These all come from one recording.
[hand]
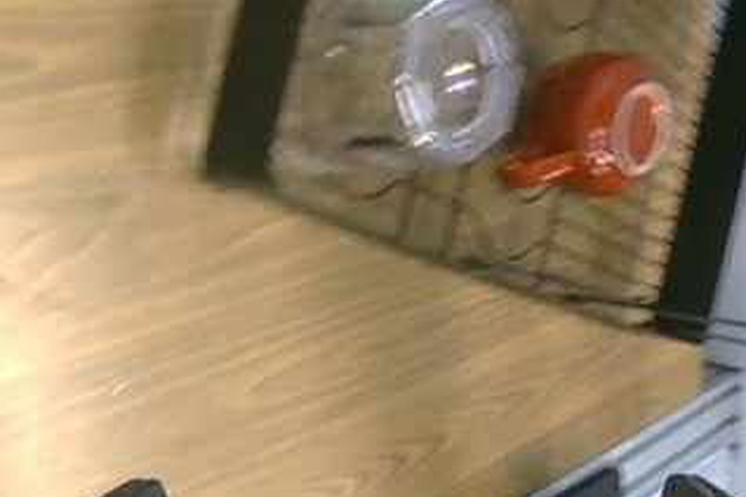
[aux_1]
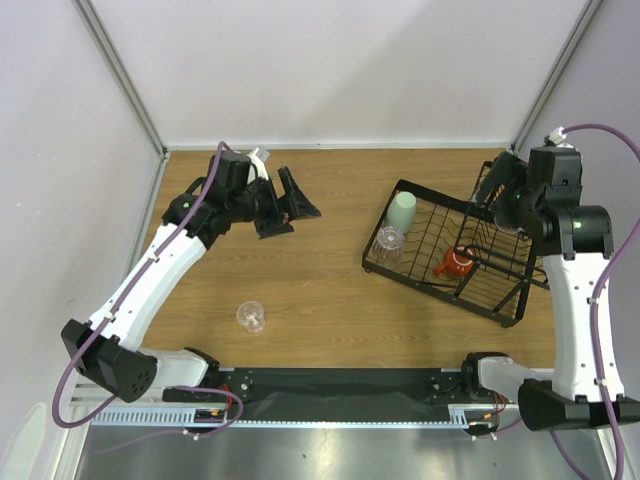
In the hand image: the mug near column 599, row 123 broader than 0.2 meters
Nope

